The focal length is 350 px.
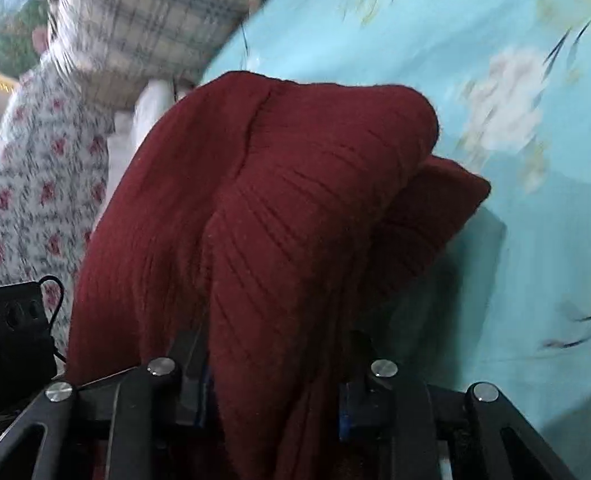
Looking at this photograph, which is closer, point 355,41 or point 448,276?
point 448,276

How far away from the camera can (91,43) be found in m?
0.459

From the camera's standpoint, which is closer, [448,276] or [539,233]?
[539,233]

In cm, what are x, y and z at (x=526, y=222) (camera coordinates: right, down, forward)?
(10.3, -0.6, 12.9)

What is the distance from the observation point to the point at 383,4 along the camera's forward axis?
210mm

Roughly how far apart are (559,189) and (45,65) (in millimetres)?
993

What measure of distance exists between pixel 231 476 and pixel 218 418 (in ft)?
0.066

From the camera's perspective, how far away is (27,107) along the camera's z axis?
56.9 centimetres

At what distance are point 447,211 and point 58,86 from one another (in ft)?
2.859

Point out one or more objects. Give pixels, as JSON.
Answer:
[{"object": "sweater", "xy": [275, 204]}]

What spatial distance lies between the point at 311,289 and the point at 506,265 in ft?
0.344

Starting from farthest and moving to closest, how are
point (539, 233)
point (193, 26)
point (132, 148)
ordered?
point (132, 148) → point (193, 26) → point (539, 233)

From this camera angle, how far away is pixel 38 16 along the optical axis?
25.54 inches

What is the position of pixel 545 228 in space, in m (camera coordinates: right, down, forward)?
(0.108, -0.003, 0.119)

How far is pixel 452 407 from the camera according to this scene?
0.071 metres

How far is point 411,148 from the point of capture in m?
0.089

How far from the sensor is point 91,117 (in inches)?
26.27

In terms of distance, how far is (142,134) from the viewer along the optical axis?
553 millimetres
